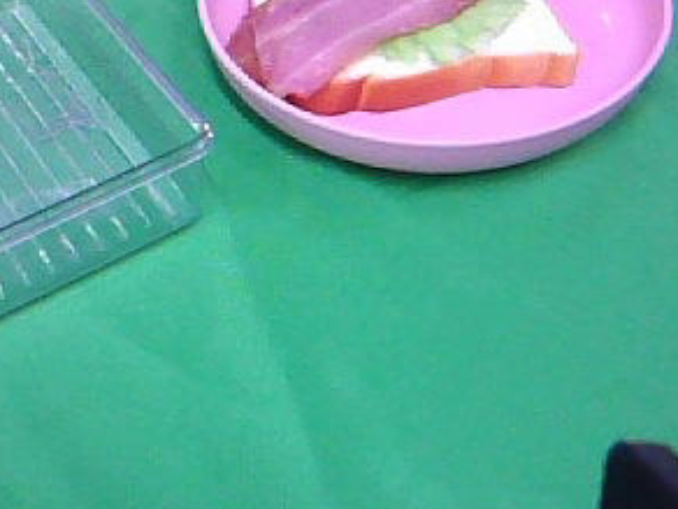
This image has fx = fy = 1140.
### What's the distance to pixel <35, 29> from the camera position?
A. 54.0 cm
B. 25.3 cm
A. 54.0 cm

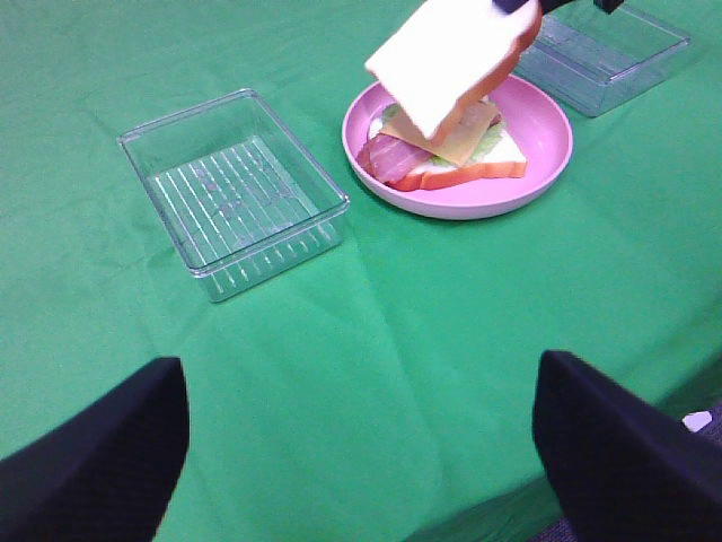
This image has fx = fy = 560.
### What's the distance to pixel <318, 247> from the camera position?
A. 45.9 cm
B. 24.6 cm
A. 45.9 cm

